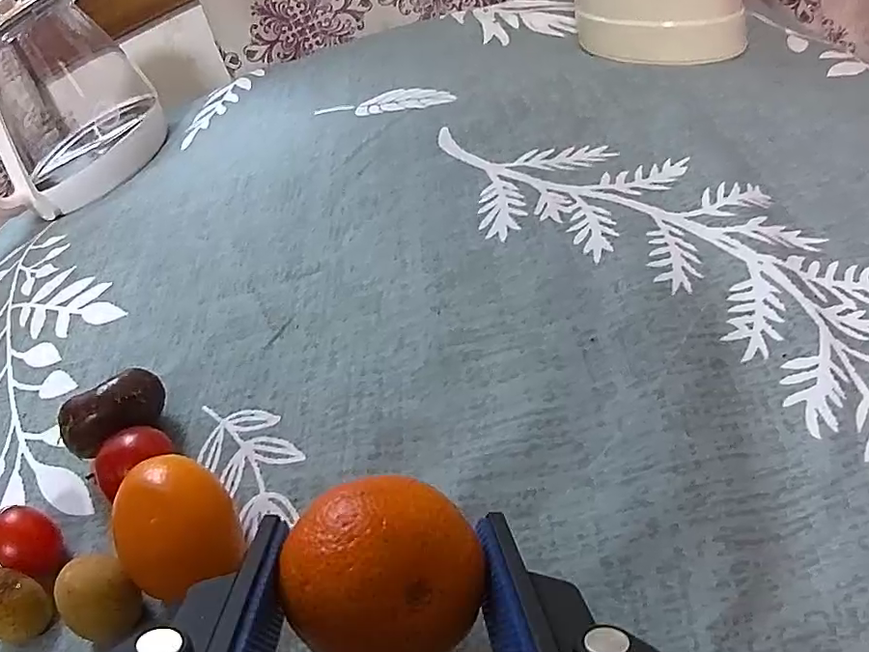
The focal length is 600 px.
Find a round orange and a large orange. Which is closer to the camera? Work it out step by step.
Round orange: at (176, 527), depth: about 14.3 cm
Large orange: at (379, 562), depth: about 9.6 cm
Compare the depths: 9.6 < 14.3
Closer to the camera: large orange
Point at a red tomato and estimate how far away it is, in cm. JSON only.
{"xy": [133, 444], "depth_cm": 17.8}
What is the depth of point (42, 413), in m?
0.250
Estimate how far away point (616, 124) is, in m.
0.264
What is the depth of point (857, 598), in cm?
9.7
